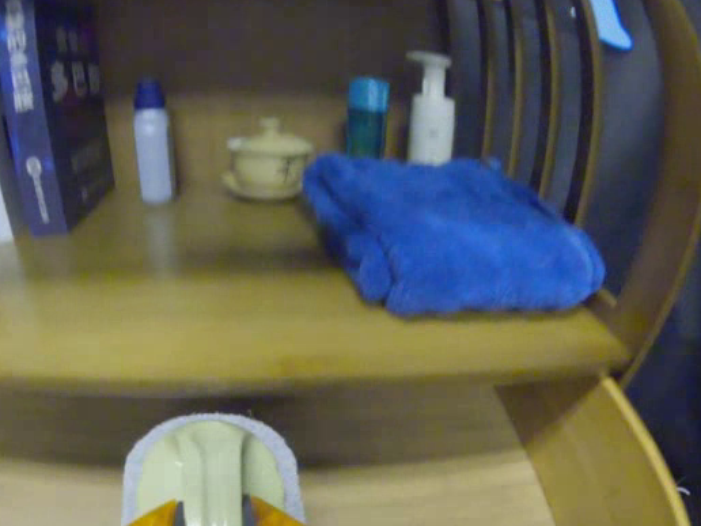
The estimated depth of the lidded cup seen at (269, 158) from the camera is 0.37 meters.
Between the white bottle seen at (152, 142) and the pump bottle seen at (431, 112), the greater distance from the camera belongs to the pump bottle.
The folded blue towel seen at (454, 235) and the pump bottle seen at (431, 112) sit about 0.23 meters from each other.
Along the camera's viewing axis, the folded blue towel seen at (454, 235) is 0.25 meters out.
